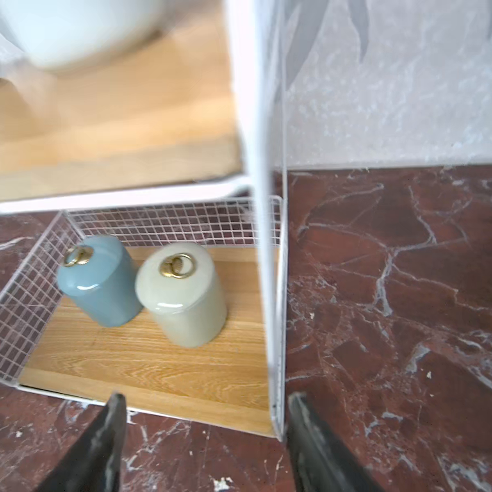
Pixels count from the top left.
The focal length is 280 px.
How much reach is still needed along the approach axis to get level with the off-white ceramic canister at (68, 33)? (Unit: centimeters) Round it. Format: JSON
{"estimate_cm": 8}
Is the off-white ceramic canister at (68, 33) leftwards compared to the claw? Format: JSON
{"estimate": true}
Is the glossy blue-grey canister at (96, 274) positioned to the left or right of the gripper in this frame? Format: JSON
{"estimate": "left"}
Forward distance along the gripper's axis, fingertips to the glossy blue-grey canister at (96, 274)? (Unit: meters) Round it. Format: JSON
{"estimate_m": 0.17}
